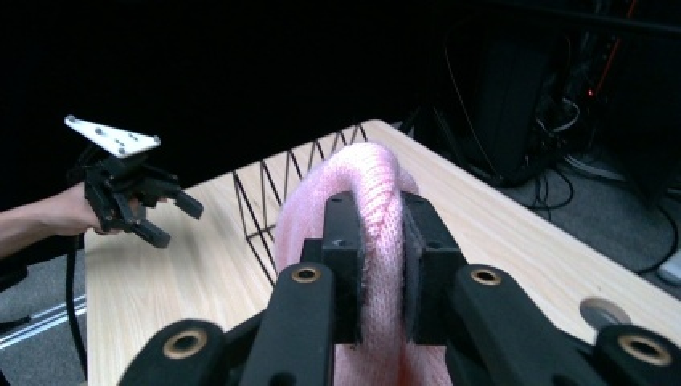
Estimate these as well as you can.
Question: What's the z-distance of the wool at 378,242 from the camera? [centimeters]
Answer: 8.6

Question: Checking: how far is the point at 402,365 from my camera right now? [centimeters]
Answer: 8.8

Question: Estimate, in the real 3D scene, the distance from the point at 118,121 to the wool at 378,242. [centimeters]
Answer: 120.2

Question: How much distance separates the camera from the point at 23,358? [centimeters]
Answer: 110.3

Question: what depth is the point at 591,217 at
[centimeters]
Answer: 143.5

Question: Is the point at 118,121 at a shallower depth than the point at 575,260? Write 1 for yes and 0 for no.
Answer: 0

